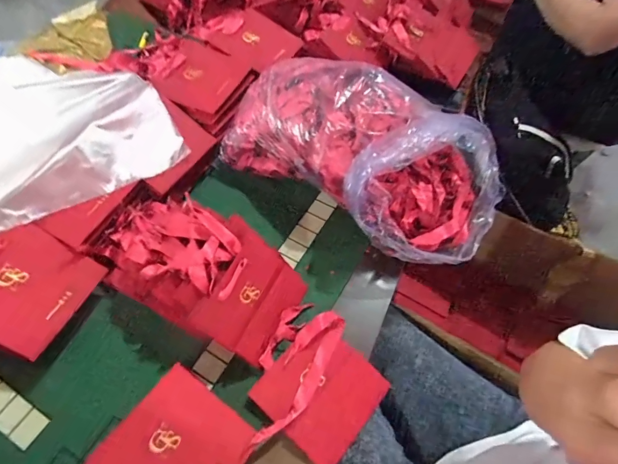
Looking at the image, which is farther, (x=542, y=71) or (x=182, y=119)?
(x=542, y=71)

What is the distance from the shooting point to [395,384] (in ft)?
1.925

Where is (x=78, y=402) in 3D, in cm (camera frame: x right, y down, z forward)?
(-30.3, 22.3, 49.0)

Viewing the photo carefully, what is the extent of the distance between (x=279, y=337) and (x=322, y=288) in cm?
10.7

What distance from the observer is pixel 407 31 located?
30.42 inches

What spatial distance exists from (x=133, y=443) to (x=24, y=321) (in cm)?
21.0

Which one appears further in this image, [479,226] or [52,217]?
[479,226]

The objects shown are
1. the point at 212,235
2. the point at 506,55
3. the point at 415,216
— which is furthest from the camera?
the point at 506,55

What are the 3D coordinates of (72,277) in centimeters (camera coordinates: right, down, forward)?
(-32.4, 6.2, 51.0)

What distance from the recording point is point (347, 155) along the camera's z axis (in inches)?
21.26

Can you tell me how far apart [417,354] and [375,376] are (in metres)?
0.115

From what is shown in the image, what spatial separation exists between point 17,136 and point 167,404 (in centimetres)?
52.6

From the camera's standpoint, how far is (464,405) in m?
0.565

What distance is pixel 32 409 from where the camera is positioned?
1.579 ft

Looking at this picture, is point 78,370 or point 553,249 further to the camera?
point 553,249

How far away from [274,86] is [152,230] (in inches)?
11.38

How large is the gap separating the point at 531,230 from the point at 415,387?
1.415 feet

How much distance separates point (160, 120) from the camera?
24.11 inches

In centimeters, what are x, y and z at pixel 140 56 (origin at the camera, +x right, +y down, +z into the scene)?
(-38.0, -39.6, 84.2)

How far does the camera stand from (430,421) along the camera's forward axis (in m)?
0.564

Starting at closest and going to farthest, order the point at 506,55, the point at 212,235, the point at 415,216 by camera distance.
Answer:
1. the point at 212,235
2. the point at 415,216
3. the point at 506,55

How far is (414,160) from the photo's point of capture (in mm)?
543

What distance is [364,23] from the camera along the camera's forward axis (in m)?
0.795
